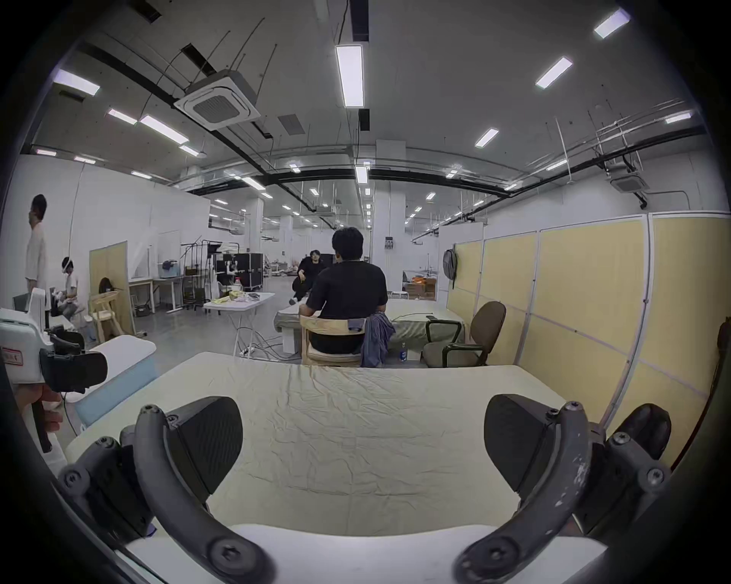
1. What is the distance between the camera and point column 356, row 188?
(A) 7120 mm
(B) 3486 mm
A
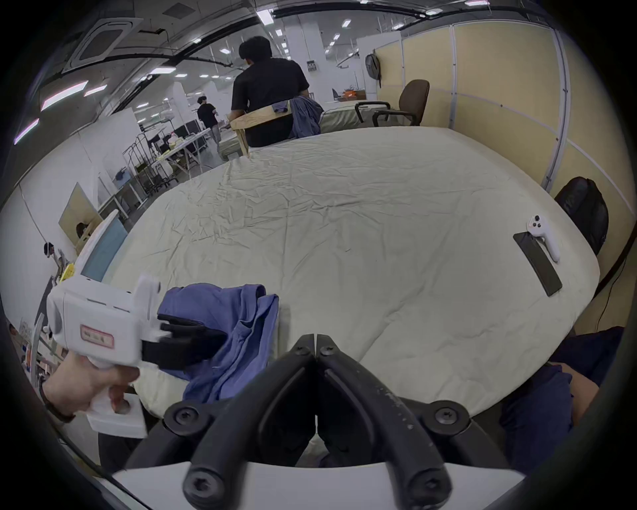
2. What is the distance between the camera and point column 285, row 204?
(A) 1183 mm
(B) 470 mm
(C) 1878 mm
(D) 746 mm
B
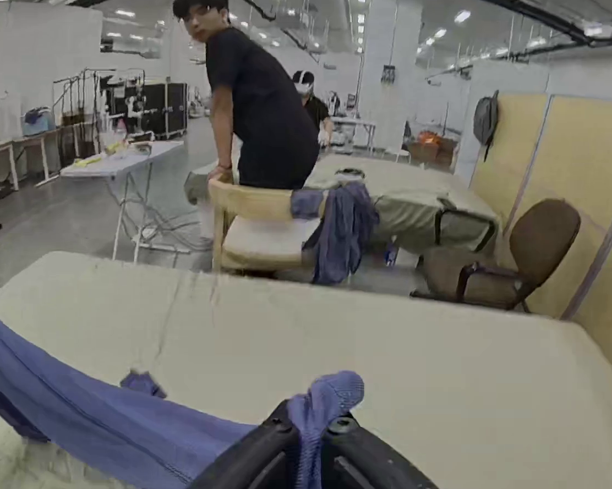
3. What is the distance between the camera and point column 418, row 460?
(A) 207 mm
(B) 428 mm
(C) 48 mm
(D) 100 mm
B
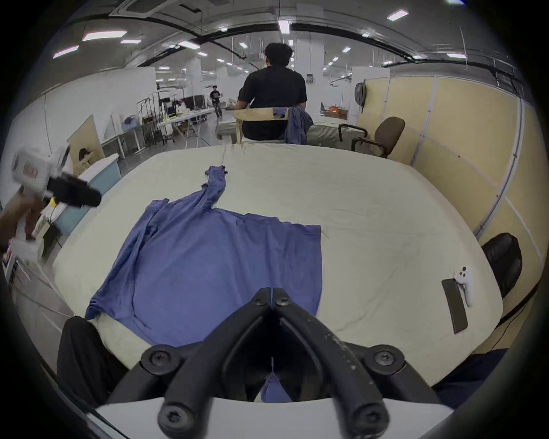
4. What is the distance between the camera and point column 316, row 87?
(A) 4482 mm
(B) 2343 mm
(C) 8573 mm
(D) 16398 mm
A
